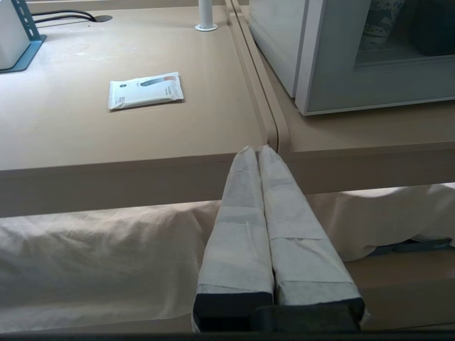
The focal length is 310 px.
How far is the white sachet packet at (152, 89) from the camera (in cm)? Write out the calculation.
Actual size ≈ 12.2 cm
Edge pixels: (109, 96), (180, 86)
Size in pixels = √((180 - 109)² + (96 - 86)²) = 72 px
Distance from the camera = focal length · actual size / size in pixels = 310 · 12.2 / 72 = 52.5 cm
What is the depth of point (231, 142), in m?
0.435
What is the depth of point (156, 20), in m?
0.825
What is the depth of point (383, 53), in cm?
52.4
